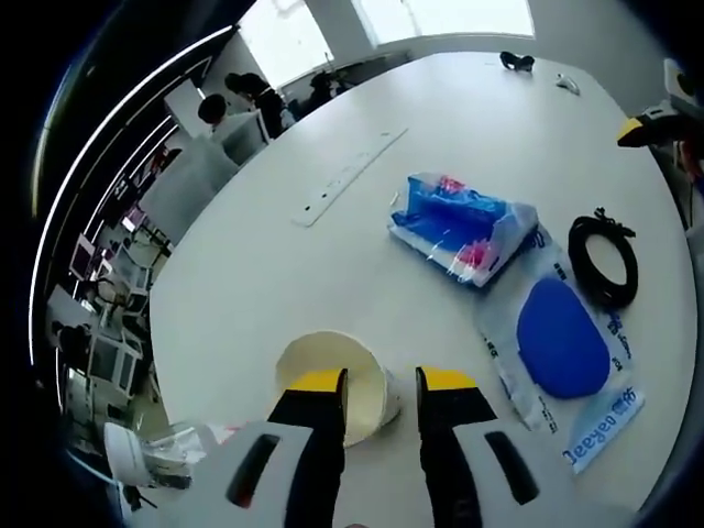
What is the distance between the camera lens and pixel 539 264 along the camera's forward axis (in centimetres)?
17.3

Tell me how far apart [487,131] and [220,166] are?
105.7 centimetres

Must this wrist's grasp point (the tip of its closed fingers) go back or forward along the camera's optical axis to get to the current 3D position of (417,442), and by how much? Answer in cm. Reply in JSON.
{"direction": "forward", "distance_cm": 1.8}

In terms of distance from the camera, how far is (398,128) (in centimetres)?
41.9

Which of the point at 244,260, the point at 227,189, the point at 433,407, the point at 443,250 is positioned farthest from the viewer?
the point at 227,189

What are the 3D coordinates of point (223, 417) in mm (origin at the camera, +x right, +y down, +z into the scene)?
(-189, 183, 203)

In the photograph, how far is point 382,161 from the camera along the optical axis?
35.9 centimetres

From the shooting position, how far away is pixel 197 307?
1.113 ft

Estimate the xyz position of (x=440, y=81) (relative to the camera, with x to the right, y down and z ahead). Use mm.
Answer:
(224, -639, 570)

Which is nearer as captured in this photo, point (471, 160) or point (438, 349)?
point (438, 349)

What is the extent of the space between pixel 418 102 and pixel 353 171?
33.0 centimetres

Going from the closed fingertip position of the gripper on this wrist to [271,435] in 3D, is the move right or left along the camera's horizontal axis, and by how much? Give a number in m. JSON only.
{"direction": "left", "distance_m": 0.031}

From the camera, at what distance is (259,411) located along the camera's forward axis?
7.72 inches

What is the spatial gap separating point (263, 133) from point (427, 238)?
1.79m

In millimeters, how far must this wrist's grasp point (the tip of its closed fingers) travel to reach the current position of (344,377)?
28

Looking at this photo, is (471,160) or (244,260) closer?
(471,160)

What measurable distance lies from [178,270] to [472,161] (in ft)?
2.37

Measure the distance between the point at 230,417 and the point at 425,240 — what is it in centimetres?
30.6

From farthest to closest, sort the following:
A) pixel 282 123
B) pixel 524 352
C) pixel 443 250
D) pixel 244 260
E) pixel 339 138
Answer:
pixel 282 123, pixel 339 138, pixel 244 260, pixel 443 250, pixel 524 352

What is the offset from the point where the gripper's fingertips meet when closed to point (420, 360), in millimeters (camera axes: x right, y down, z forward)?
(41, 23, 55)

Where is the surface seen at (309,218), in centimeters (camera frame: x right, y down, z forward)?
(-9.8, -8.0, 33.7)

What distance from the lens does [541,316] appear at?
0.491 feet

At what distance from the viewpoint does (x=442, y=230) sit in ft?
0.69

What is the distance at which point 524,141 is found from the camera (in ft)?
0.92

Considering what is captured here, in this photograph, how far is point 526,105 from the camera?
35.0cm

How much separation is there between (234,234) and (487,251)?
0.46m

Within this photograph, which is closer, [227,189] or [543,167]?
[543,167]
